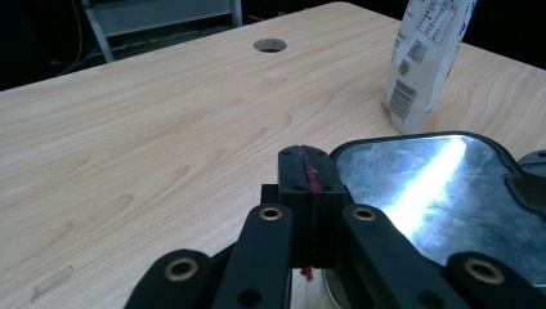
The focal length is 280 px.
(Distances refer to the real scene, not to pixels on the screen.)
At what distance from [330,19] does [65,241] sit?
489 millimetres

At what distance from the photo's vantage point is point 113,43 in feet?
4.476

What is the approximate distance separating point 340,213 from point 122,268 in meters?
0.162

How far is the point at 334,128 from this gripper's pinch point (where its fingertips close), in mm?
178

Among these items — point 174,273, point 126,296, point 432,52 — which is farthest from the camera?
point 432,52

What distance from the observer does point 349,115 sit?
0.295 m

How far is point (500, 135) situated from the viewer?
27.7cm

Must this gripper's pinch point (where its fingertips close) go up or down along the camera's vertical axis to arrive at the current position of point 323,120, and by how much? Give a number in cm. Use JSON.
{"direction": "up", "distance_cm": 4.2}

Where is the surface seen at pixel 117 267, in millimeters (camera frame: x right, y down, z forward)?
(-99, 73, 179)

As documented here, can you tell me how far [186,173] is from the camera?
235 mm

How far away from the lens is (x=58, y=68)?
54.68 inches

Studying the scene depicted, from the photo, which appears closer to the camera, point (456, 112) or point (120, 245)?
point (120, 245)

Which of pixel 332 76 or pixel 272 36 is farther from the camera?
pixel 272 36

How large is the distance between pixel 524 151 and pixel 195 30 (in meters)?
1.646

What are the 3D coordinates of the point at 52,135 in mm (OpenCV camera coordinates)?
(-210, -18, 264)

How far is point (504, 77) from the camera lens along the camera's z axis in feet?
1.182

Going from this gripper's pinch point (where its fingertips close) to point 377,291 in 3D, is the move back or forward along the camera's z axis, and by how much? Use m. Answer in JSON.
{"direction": "back", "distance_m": 0.061}

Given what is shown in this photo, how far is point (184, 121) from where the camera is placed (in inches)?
11.15

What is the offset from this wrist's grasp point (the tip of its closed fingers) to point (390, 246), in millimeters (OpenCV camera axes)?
(14, 13, -55)

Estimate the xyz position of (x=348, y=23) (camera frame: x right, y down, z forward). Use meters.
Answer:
(0.132, -0.225, 0.480)

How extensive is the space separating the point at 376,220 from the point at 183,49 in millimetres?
397

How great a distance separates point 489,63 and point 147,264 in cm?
48.0

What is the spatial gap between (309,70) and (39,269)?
1.073 ft

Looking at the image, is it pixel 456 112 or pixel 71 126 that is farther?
pixel 456 112

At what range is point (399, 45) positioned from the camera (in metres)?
0.261

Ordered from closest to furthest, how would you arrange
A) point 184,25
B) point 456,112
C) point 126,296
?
point 126,296
point 456,112
point 184,25

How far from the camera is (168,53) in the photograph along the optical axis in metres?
0.386
